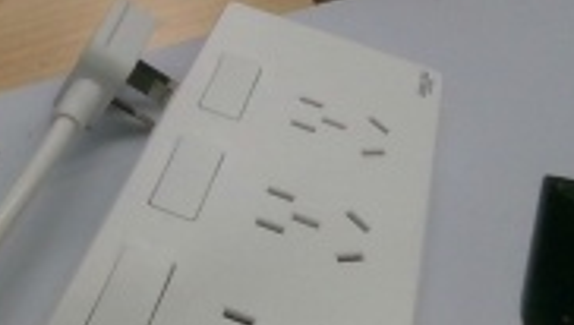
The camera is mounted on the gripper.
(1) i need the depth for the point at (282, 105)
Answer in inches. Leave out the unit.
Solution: 9.0
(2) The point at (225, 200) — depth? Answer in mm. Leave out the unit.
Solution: 193
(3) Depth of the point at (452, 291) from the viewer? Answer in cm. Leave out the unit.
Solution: 22.8
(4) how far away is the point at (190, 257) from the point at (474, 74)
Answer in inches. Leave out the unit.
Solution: 7.3
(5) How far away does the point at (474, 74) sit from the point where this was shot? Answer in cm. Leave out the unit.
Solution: 31.5
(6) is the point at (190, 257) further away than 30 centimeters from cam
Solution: No.
